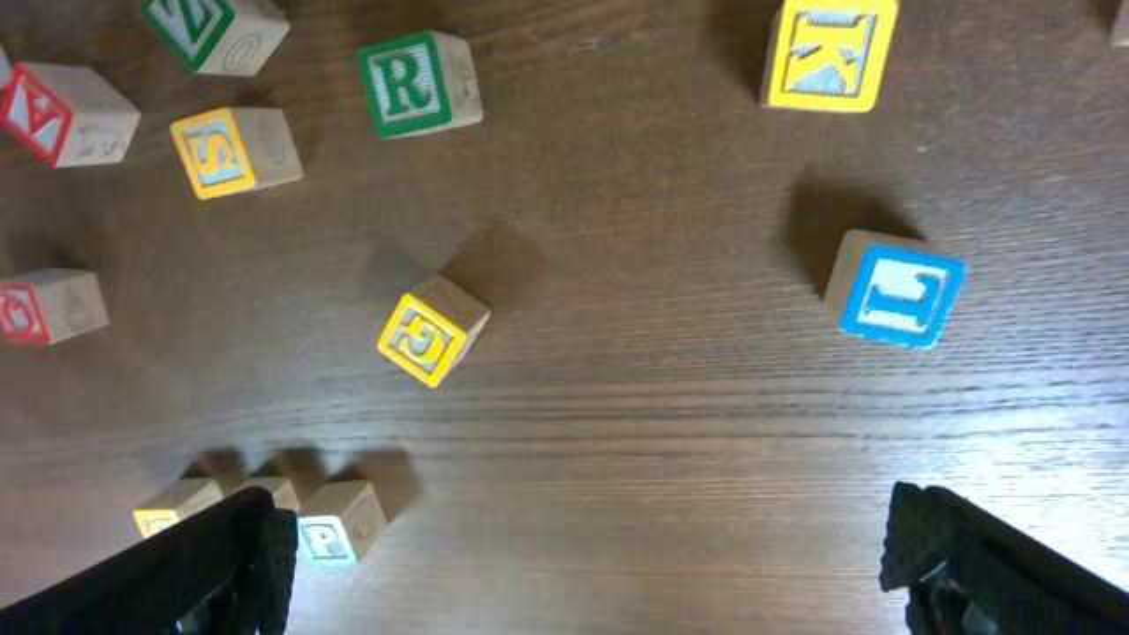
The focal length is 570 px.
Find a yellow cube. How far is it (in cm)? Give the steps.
Position in the image: (829, 52)
Opposite edges: (771, 49), (885, 58)
Span in pixels = sqrt((885 - 771)^2 + (58 - 49)^2) = 114 px
Real span ≈ 3.2 cm
Depth = focal length * real span / span in pixels = 570 * 3.2 / 114 = 16.0 cm
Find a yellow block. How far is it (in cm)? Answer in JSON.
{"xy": [205, 133], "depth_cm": 22.5}
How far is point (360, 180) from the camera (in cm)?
25.2
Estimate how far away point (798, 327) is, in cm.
22.7
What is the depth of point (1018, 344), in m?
0.21
